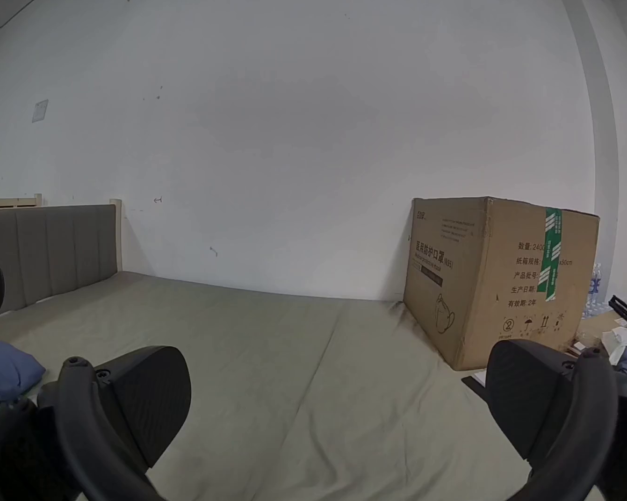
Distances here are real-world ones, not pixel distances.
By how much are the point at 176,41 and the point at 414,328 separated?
183.3 cm

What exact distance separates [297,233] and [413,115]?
2.603 ft

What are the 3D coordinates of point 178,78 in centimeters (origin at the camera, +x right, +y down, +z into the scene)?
(-73.1, -86.6, 107.9)

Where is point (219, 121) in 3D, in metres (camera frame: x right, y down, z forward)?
(-0.459, -0.603, 1.121)

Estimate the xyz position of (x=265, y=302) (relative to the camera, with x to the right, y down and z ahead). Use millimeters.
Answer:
(-201, 221, 1101)

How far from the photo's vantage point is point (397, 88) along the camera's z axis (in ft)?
3.503

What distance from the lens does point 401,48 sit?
1.023m

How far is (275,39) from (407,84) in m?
0.708

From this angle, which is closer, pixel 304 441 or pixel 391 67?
pixel 304 441

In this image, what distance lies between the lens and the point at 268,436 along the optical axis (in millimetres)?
423

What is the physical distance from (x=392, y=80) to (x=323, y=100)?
1.189ft

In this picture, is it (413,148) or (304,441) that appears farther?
(413,148)

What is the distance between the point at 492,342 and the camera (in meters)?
0.622

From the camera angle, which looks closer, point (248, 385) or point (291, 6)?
point (248, 385)

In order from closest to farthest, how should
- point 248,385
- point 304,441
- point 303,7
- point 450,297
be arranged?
point 304,441
point 248,385
point 450,297
point 303,7

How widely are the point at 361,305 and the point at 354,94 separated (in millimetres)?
970

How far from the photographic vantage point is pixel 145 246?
4.071 ft

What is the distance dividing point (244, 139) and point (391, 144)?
2.256 ft

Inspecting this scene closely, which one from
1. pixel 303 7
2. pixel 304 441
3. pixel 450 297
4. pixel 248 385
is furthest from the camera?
pixel 303 7

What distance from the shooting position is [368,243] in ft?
3.961

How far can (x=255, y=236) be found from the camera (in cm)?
121.4

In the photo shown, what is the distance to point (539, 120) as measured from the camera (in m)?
1.062

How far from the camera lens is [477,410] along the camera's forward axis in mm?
467
